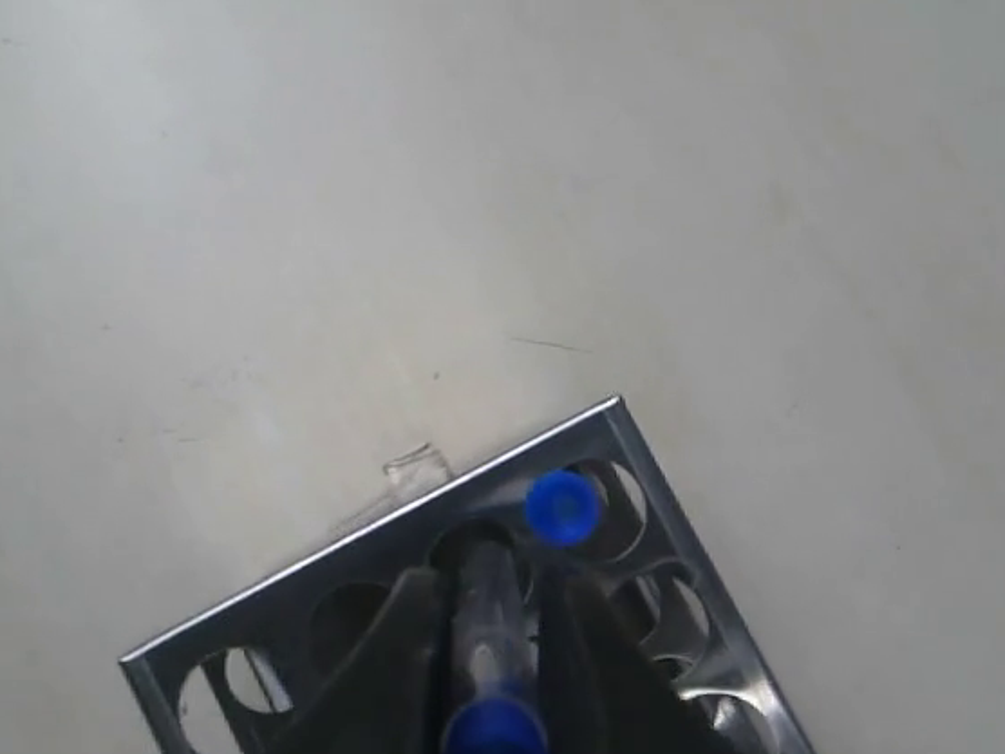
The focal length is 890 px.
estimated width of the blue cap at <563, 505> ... 0.012 m.
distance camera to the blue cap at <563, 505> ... 0.143 m.
